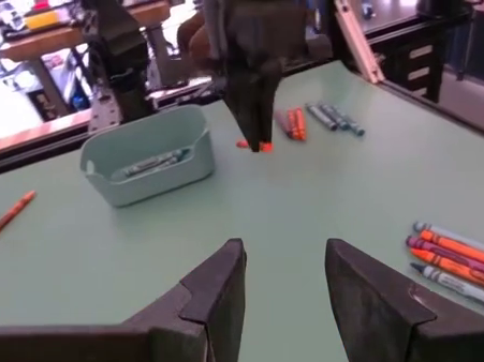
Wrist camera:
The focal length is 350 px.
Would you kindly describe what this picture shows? A pale green tabletop holds scattered orange, red and grey crayons or markers and an open bin with a few similar items inside, with dark gripper fingers in the foreground, another dark gripper-like shape above the table and a cluttered room behind.
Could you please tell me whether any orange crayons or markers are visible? Yes, there are several.
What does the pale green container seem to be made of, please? Plastic
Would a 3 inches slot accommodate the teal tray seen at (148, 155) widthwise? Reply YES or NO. NO.
